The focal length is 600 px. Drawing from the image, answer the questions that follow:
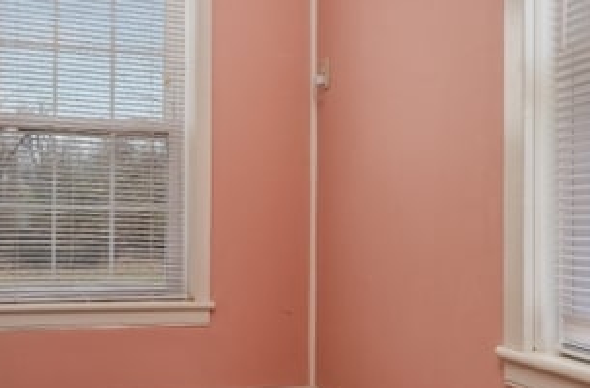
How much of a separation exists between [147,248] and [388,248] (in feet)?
3.43

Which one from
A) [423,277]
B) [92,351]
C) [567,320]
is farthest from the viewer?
[92,351]

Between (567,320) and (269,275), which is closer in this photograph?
(567,320)

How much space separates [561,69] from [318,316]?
1582 millimetres

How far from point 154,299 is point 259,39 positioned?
1256mm

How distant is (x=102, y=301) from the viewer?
2495 millimetres

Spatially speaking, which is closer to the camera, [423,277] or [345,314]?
[423,277]

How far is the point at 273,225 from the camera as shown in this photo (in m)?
2.77

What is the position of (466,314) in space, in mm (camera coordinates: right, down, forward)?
(511, 365, 1871)

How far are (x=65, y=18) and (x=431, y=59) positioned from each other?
4.93 feet

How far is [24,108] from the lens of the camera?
2391 millimetres

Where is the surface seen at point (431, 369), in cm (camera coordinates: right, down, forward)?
(44, 57, 202)

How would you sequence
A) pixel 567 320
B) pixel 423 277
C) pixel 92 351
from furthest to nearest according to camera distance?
pixel 92 351
pixel 423 277
pixel 567 320

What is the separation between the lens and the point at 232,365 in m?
2.69

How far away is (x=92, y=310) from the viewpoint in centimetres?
247

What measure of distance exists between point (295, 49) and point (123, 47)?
0.79 meters

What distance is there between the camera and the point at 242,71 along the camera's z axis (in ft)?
8.86

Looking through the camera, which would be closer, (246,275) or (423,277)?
(423,277)

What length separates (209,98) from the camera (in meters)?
2.63

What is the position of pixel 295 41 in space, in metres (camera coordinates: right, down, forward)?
(-0.01, -0.71, 2.81)

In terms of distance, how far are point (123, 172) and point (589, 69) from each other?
1.79 m

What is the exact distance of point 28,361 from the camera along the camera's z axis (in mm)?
2380

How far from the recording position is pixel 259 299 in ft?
8.98
